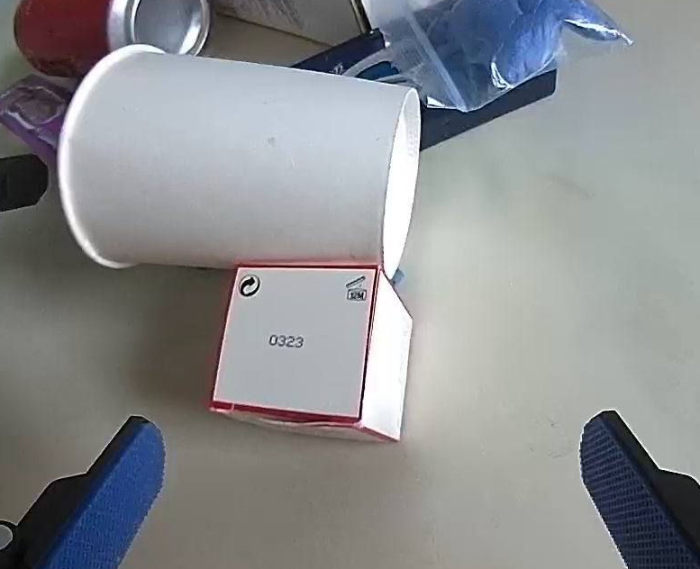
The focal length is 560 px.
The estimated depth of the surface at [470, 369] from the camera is 159 mm.
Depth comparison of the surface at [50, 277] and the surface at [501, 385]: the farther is the surface at [50, 277].
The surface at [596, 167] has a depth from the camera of 170 mm.
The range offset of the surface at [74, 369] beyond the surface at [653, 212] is 42 mm.
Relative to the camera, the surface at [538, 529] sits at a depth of 137 mm.
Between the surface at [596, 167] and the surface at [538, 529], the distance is 117 mm.
